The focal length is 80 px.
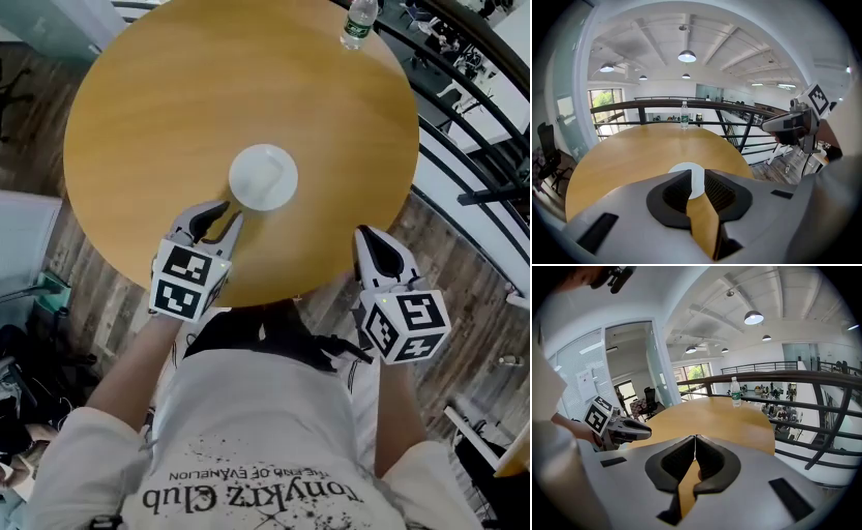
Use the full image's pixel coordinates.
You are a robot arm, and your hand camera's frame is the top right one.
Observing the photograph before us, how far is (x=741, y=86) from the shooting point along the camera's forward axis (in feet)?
19.402

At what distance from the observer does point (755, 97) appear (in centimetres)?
603.3

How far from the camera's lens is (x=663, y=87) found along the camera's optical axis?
5.353 metres

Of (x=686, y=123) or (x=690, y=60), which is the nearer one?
(x=686, y=123)

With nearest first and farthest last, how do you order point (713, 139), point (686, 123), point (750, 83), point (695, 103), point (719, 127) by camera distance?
point (713, 139)
point (686, 123)
point (695, 103)
point (719, 127)
point (750, 83)

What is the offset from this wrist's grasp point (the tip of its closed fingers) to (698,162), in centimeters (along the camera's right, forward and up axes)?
(0.2, 23.5, -9.4)

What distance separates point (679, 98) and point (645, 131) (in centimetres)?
602.0

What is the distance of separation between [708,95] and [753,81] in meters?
4.144

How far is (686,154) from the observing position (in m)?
0.392

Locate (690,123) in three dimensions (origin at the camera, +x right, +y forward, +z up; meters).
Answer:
(-0.068, 0.843, 0.084)

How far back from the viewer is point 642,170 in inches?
10.45

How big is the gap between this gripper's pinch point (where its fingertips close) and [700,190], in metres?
0.187

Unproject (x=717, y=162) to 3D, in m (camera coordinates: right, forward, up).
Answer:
(0.102, 0.353, -0.151)

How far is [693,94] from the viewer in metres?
5.989

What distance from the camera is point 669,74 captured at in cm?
494.2

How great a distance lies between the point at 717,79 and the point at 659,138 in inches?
270.21

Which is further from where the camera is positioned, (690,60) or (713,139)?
(690,60)

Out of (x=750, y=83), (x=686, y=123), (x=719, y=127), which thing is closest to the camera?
(x=686, y=123)

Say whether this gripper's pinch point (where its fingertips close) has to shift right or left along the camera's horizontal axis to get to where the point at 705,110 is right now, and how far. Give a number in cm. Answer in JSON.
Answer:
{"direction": "right", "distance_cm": 64.9}

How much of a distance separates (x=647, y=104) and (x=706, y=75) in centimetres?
631.0

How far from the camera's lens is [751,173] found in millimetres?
285

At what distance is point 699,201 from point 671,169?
0.161 metres

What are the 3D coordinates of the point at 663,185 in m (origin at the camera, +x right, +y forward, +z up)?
(-0.033, 0.065, -0.055)

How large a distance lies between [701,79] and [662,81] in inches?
122.03

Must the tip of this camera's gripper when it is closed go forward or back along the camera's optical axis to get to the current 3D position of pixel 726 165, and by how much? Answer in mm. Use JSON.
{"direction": "forward", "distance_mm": 223}

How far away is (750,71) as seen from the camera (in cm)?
378.4
